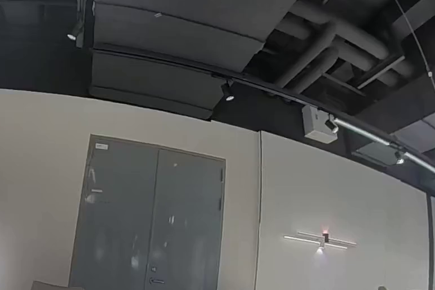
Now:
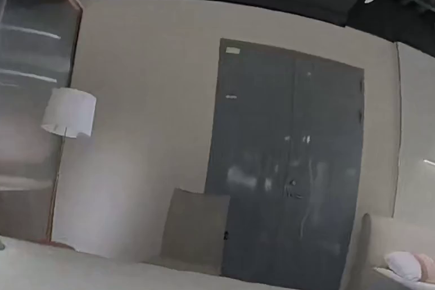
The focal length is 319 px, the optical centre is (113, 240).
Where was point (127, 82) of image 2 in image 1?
[1, 173]
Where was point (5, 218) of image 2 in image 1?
out of view
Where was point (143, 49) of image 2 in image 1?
[19, 142]
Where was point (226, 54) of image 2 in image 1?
[95, 149]
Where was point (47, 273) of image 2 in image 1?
out of view
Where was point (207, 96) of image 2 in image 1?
[73, 190]
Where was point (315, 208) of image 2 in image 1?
out of view
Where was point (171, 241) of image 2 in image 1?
out of view
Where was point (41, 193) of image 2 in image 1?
out of view
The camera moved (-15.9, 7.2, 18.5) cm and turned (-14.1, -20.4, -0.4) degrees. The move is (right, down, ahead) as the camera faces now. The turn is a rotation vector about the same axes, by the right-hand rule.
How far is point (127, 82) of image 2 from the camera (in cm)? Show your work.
In image 1: (1, 173)
Lens distortion: too large to triangulate
Estimated depth ≈ 276.1 cm
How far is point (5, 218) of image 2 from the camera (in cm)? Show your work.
In image 1: out of view, so can't triangulate
Estimated depth ≈ 227.0 cm
